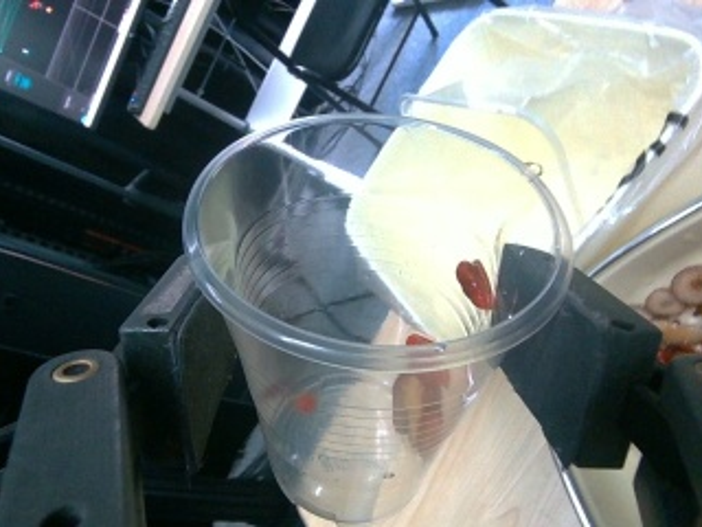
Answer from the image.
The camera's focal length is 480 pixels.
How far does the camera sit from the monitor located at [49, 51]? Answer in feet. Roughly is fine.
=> 5 feet
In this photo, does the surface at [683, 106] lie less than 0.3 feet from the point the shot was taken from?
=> no
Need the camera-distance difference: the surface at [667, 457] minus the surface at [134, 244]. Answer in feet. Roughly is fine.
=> -6 feet
